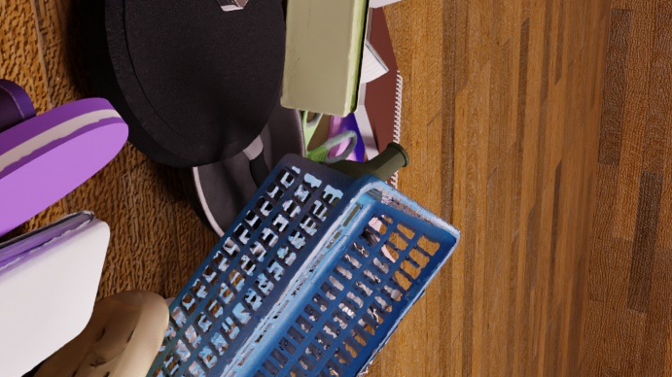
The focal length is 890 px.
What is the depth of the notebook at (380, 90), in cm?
106.9
